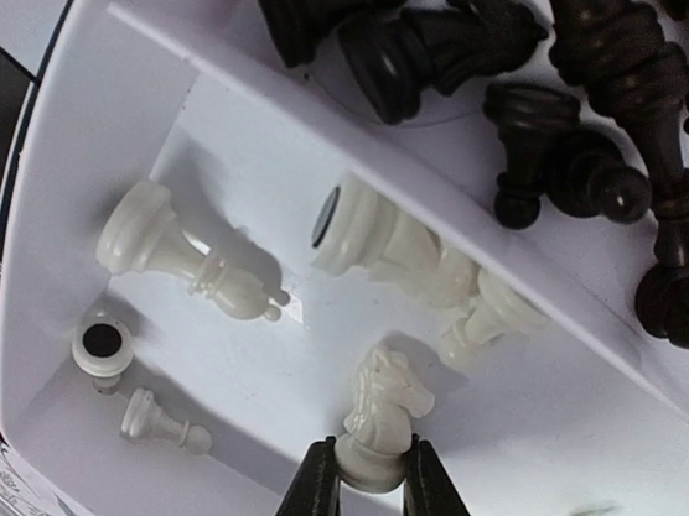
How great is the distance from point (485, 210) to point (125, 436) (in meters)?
0.10

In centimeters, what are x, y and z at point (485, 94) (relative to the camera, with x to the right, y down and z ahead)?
(2.3, -2.7, 6.4)

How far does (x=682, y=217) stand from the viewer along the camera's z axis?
0.06 meters

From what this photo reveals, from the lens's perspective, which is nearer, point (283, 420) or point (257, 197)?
point (257, 197)

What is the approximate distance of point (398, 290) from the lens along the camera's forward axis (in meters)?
0.08

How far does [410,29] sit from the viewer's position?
54 mm

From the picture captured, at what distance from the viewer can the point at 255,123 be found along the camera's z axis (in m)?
0.07

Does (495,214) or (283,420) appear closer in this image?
(495,214)

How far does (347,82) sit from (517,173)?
32 millimetres

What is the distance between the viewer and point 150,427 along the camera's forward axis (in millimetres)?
97

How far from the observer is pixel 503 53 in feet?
0.19

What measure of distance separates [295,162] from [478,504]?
103 millimetres

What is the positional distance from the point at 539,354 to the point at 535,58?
5.9 centimetres

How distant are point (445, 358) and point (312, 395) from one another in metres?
0.03

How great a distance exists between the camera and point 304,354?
91mm

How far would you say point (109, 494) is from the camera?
0.08m

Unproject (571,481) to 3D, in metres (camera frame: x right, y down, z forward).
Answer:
(0.063, 0.064, 0.095)

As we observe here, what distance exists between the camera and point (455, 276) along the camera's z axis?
0.07m

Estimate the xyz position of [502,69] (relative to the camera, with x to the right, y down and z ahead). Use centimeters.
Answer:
(2.5, -3.0, 5.9)

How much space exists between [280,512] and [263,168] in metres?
0.06
